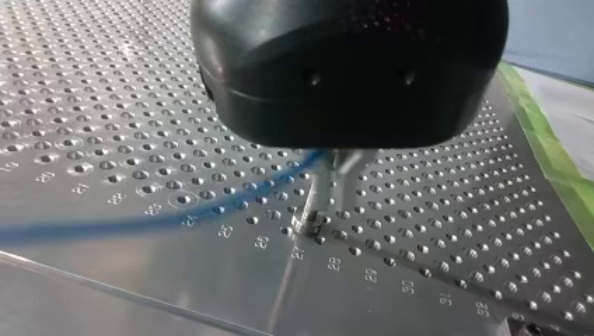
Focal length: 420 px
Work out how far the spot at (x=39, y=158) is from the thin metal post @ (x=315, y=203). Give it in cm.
approx 15.5 cm

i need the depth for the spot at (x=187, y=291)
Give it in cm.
About 18.8 cm.

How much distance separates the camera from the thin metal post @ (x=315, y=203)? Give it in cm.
23.5 cm, roughly.

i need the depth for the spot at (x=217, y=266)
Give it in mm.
Around 203 mm.

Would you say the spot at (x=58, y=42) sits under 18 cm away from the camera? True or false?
false

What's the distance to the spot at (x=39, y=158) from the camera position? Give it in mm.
Roughly 238 mm.

